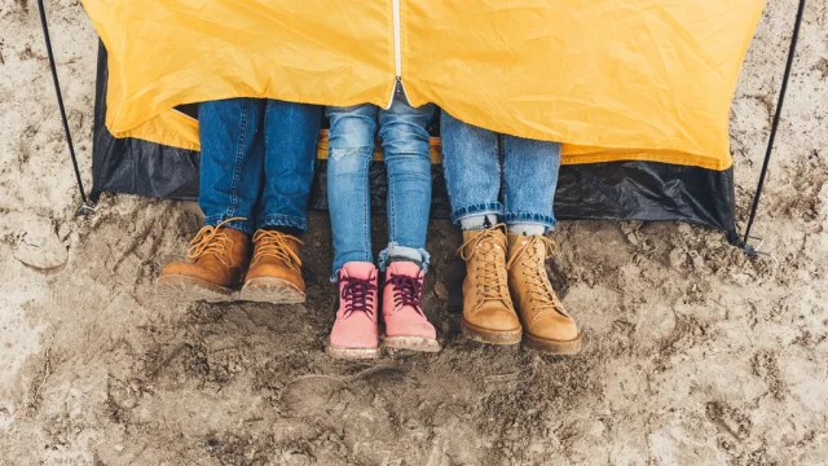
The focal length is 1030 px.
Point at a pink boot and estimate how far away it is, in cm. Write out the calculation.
Pixel: (356, 313)
Opposite edges: (352, 357), (360, 262)
Apparent span = √((360 − 352)² + (357 − 262)²) = 95 px
Physical span ≈ 20.1 cm
Depth = focal length × physical span ÷ apparent span = 1030 × 20.1 ÷ 95 = 217.9 cm
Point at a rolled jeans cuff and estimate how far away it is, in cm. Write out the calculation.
Pixel: (476, 211)
Opposite edges: (452, 215), (502, 206)
Apparent span = √((502 − 452)² + (215 − 206)²) = 51 px
Physical span ≈ 11.3 cm
Depth = focal length × physical span ÷ apparent span = 1030 × 11.3 ÷ 51 = 228.2 cm
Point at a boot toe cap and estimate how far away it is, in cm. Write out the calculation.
Pixel: (494, 319)
Opposite edges: (463, 316), (519, 321)
Apparent span = √((519 − 463)² + (321 − 316)²) = 56 px
Physical span ≈ 11.7 cm
Depth = focal length × physical span ÷ apparent span = 1030 × 11.7 ÷ 56 = 215.2 cm
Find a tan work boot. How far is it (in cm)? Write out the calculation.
Pixel: (540, 297)
Opposite edges: (518, 234), (559, 354)
Apparent span = √((559 − 518)² + (354 − 234)²) = 127 px
Physical span ≈ 27.0 cm
Depth = focal length × physical span ÷ apparent span = 1030 × 27.0 ÷ 127 = 219.0 cm
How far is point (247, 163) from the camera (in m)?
2.316
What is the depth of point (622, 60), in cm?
211.4
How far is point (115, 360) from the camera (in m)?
2.336
